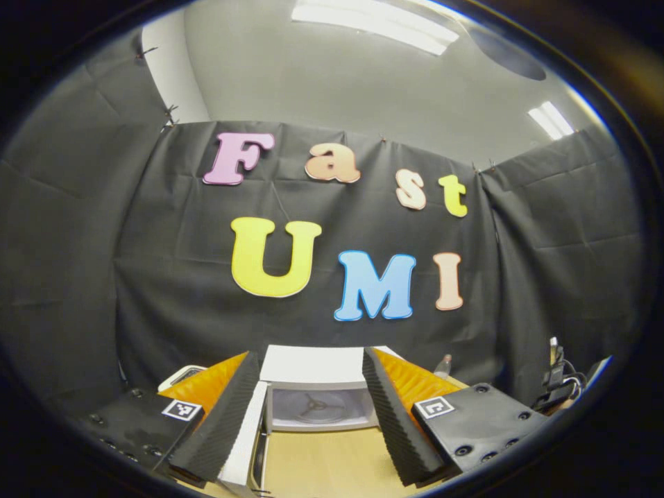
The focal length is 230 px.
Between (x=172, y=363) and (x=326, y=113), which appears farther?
(x=326, y=113)

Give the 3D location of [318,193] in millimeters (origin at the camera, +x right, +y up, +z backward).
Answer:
(-55, 280, -960)

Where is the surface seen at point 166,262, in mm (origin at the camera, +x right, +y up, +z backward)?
(-626, -56, -675)

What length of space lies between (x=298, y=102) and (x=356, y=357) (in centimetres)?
268.8

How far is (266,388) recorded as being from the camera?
40.3 cm

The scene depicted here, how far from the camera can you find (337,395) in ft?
1.970

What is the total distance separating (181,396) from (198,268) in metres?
0.782

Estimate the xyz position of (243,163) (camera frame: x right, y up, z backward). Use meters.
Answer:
(-0.410, 0.466, -0.918)

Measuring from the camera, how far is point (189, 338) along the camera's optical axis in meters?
0.632

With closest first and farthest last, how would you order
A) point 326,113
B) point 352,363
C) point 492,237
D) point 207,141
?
1. point 352,363
2. point 207,141
3. point 492,237
4. point 326,113

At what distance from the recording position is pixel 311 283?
33.35 inches

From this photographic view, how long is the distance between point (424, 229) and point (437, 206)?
20.8 cm

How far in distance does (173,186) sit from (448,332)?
151.3 centimetres

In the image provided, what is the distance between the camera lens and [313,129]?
1071 millimetres

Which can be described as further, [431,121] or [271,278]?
[431,121]

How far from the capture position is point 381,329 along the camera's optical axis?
87.5 cm

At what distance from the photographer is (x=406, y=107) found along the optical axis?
1.866 metres

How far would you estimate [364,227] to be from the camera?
3.178 feet

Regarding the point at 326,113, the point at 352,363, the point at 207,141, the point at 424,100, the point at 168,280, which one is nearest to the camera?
the point at 352,363

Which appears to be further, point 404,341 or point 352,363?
point 404,341

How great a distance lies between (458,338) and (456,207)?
2.670 ft

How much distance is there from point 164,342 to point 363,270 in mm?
893

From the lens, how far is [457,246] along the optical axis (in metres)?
1.069
